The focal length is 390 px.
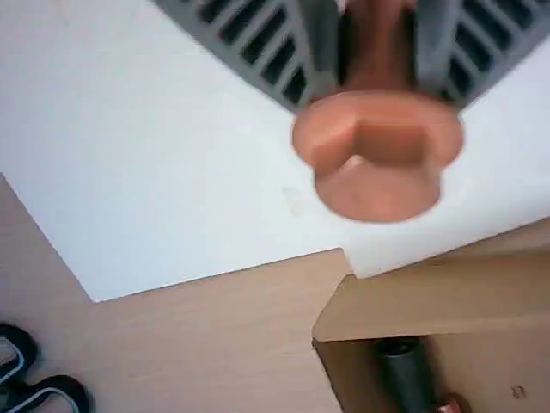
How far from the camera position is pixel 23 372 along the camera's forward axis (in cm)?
20.5

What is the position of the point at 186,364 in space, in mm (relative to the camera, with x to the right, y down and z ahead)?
(-47, 96, 233)

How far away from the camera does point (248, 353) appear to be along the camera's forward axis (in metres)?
0.247

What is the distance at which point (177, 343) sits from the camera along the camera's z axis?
0.774 ft

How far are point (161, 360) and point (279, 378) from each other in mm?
74

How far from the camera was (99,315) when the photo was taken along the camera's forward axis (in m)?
0.228

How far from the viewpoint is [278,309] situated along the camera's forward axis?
24.8 centimetres

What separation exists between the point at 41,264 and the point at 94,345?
5.7 cm

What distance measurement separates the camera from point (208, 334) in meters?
0.244

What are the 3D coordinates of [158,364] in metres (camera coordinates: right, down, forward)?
(-0.062, 0.094, 0.227)

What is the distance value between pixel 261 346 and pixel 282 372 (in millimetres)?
21

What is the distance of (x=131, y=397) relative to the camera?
0.708 feet

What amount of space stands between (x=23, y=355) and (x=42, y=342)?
0.010m

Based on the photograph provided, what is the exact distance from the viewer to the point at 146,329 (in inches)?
9.18
